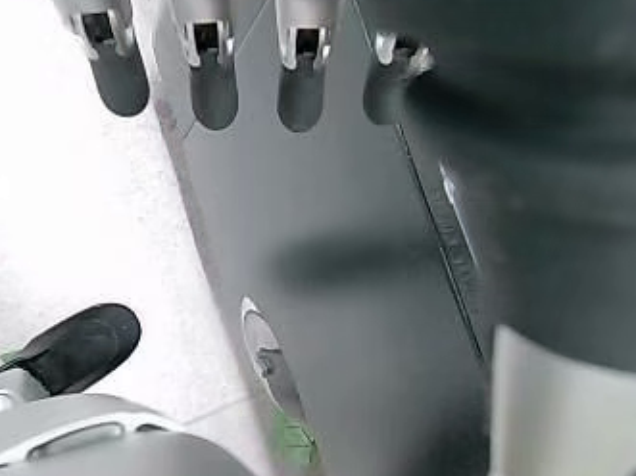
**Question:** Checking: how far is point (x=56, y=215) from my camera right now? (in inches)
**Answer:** 32.6 inches from the camera.

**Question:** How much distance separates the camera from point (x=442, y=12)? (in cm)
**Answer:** It's roughly 5.9 centimetres from the lens.

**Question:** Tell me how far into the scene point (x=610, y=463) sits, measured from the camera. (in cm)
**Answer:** Close to 7.7 centimetres.

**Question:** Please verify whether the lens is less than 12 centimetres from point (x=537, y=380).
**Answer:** yes

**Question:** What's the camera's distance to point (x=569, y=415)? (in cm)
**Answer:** Looks like 7.4 centimetres.

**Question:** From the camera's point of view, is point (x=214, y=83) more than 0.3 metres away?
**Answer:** no

